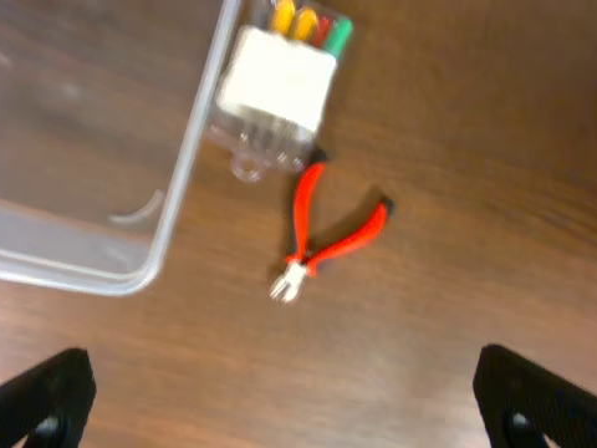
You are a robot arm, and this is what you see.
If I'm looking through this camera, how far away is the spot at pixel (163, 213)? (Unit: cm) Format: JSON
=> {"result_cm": 27.8}
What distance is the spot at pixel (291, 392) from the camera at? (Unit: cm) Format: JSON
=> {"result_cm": 30.8}
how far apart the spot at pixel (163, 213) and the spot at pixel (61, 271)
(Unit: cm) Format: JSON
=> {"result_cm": 7.9}
